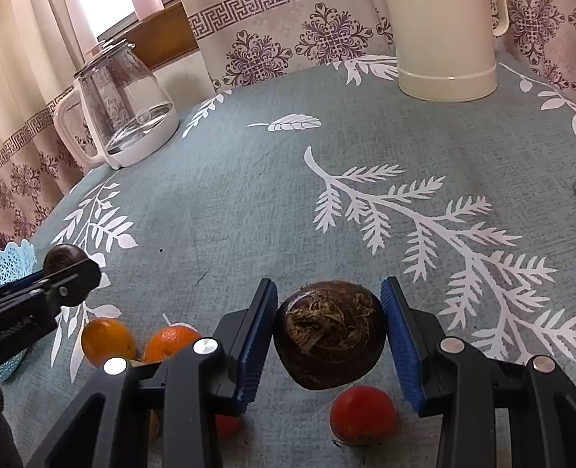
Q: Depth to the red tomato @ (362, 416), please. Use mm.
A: The red tomato @ (362, 416) sits about 106 millimeters away.
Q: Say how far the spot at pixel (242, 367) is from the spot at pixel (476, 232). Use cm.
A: Straight line: 15.7 centimeters.
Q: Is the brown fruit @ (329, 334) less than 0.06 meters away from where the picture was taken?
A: nope
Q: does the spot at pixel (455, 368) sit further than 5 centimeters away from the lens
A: yep
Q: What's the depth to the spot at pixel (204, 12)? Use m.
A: Depth: 0.444 meters.
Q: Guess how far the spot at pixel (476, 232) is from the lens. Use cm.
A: 16.5 centimeters.
